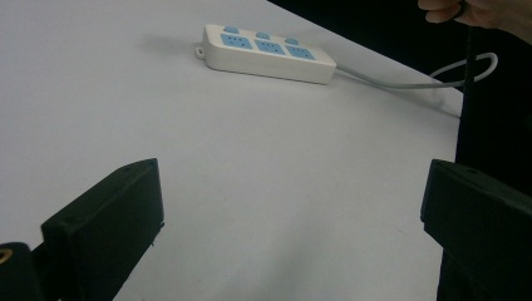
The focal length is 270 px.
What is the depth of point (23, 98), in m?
0.200
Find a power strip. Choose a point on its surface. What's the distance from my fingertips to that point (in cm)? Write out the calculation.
Where the fingertips would meet: pixel (289, 168), depth ≈ 11.4 cm
Power strip: pixel (239, 50), depth ≈ 30.0 cm
Forward = object depth − fingertip depth = 30.0 − 11.4 = 18.6 cm
Right of the fingertips ≈ -4.0 cm
Down from the fingertips ≈ -11.8 cm
Straight-line distance = √(forward² + right² + down²) = √(18.6² + (-4.0)² + (-11.8)²) = 22.4 cm
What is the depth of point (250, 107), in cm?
27.3
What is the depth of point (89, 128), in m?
0.196
